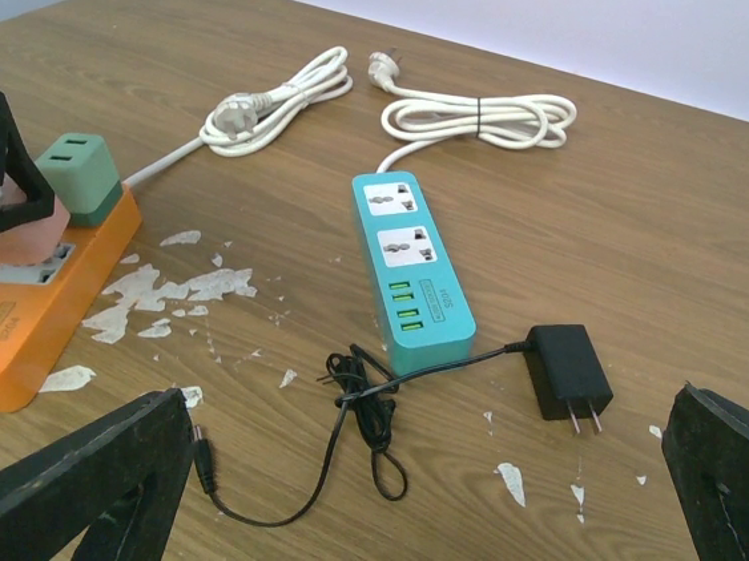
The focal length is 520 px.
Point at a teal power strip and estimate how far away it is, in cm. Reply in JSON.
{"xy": [427, 322], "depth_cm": 29.8}
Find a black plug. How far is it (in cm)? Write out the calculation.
Location: (566, 371)
Opposite edges: (554, 326), (581, 418)
Span in the image = √((581 − 554)² + (418 − 326)²) = 96 px
Physical span ≈ 5.3 cm
Distance = focal length × physical span ÷ span in the image = 520 × 5.3 ÷ 96 = 28.7 cm
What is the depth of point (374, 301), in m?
0.34
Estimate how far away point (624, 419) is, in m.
0.30
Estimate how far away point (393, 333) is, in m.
0.29
